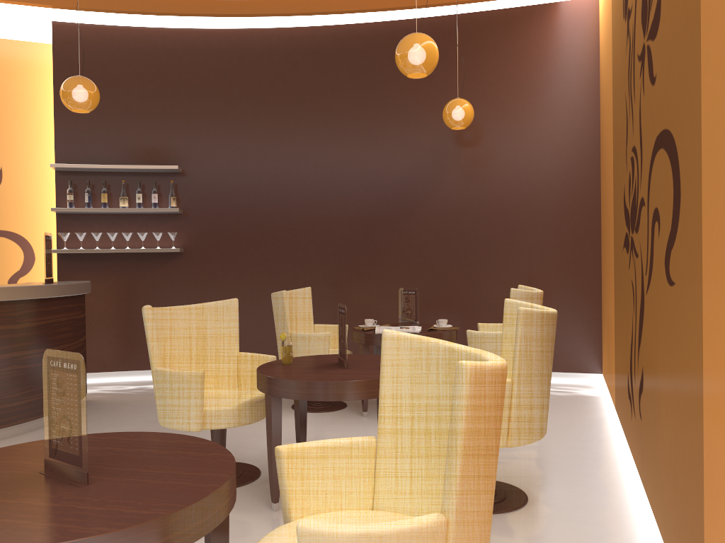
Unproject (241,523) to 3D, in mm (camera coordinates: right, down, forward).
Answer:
(-578, 1201, 2986)

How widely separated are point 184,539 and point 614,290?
13.0 ft

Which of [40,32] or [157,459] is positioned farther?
[40,32]

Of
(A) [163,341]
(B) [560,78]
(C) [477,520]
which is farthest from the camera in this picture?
(B) [560,78]

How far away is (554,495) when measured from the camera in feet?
10.8

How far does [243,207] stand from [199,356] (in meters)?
3.21

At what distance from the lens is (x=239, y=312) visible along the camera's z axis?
6.87 meters

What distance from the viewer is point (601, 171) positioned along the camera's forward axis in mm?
6052

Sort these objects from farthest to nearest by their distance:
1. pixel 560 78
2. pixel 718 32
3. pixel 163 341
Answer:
pixel 560 78, pixel 163 341, pixel 718 32

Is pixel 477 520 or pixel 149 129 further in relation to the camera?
pixel 149 129

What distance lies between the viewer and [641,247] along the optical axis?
3.09 metres

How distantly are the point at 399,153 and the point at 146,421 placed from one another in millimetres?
3648

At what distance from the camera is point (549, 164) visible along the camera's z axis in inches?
248

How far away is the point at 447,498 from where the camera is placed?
1386 millimetres

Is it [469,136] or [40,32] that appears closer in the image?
[469,136]

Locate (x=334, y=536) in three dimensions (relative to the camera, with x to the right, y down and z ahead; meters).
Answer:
(-0.06, 0.56, 1.32)

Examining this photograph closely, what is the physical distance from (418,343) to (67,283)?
397 cm

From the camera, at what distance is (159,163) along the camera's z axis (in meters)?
6.78

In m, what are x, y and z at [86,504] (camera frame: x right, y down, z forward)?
(-0.64, 0.55, 1.47)

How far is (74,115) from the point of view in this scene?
21.7 feet

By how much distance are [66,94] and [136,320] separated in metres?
2.64

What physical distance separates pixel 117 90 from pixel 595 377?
580 centimetres

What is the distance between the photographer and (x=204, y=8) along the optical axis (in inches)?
258
